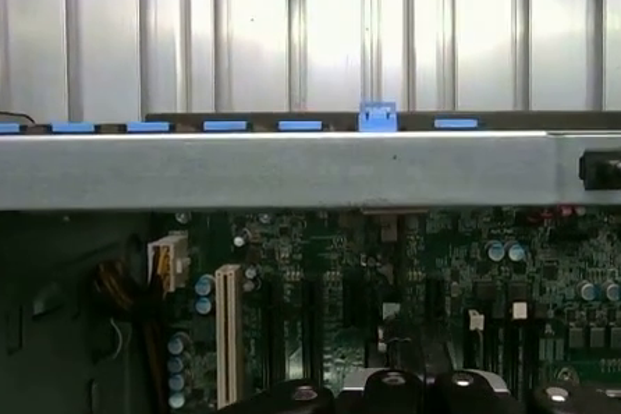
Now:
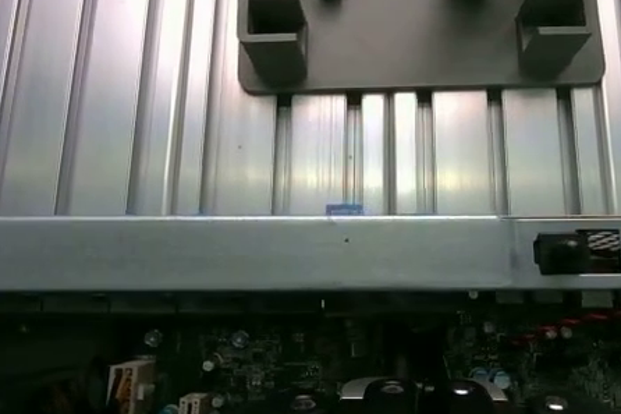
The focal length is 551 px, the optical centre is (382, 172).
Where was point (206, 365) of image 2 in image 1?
[237, 241]
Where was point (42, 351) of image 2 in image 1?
[85, 236]
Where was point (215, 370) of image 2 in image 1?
[245, 245]
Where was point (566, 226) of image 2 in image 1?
[613, 142]
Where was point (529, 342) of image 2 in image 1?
[545, 219]
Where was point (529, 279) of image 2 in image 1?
[573, 195]
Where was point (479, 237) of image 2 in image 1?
[527, 154]
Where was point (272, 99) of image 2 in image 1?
out of view
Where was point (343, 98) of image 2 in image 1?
out of view
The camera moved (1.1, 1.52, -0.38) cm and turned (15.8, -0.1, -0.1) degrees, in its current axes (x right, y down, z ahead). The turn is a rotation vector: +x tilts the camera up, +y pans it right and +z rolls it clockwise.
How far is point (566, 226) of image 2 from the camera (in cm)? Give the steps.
Same point in image 1: (613, 142)
Lens distortion: small
Without the rotation = (613, 142) rotated by (-15.8, 0.1, 0.1) degrees = (620, 296)
Parallax in y = 296 - 226 = 70 px
Pixels from centre = 296 - 172 = 124 px
Depth = (focal length * move down - pixels from centre * move ahead) / parallax = (551 * 1.52 - 124 * (-0.38)) / 70 = (837.52 - (-47.12)) / 70 = 884.64 / 70 = 12.6 cm
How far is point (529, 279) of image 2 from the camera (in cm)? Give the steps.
Same point in image 1: (573, 195)
Lens distortion: small
Without the rotation = (573, 195) rotated by (-15.8, 0.1, 0.1) degrees = (584, 353)
Parallax in y = 353 - 279 = 74 px
Pixels from centre = 353 - 172 = 181 px
Depth = (focal length * move down - pixels from centre * move ahead) / parallax = (551 * 1.52 - 181 * (-0.38)) / 74 = (837.52 - (-68.78)) / 74 = 906.3 / 74 = 12.2 cm
